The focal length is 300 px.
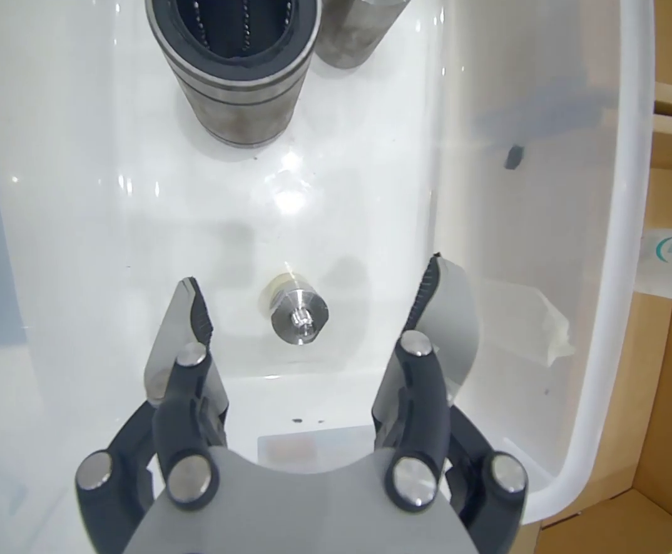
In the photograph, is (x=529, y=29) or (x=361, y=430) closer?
(x=529, y=29)

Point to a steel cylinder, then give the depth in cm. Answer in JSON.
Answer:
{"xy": [363, 7], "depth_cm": 10.8}

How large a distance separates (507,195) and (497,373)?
0.081 metres

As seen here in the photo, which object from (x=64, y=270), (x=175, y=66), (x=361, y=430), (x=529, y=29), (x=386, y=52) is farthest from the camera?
(x=361, y=430)

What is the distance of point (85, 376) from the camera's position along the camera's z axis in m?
0.150

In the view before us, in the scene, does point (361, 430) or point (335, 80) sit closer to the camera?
point (335, 80)

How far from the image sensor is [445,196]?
0.175 m

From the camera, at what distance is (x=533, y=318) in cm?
12.3

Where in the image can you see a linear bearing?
(234, 50)

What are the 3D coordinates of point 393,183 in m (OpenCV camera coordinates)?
(0.033, -0.054, 0.174)

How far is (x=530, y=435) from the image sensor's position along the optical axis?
0.409 ft

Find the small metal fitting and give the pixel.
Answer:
[298, 317]

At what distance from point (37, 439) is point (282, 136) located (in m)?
0.219

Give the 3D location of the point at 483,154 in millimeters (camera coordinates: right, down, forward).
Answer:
(71, -60, 145)

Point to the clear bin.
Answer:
[635,142]

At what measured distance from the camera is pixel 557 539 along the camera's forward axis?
0.250 meters

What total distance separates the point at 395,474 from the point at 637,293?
0.966 ft

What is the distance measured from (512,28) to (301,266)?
14.6 centimetres

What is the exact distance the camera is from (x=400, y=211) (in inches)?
6.99

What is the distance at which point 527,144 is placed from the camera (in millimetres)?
121

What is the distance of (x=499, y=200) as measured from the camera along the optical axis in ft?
0.449
